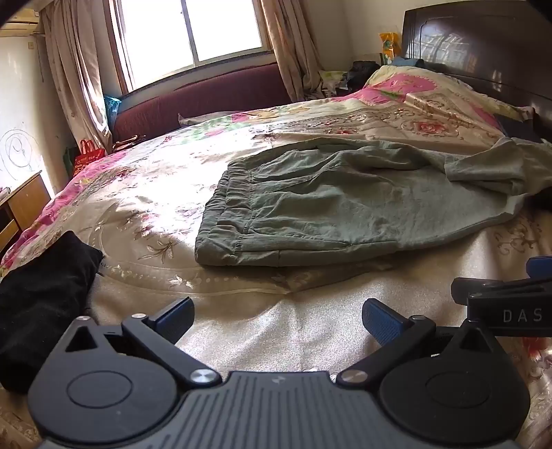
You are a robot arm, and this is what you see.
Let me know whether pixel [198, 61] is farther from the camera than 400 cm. Nope.
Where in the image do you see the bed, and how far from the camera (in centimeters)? [311, 328], 20.1 cm
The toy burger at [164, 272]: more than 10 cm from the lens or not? I don't see any toy burger in this image.
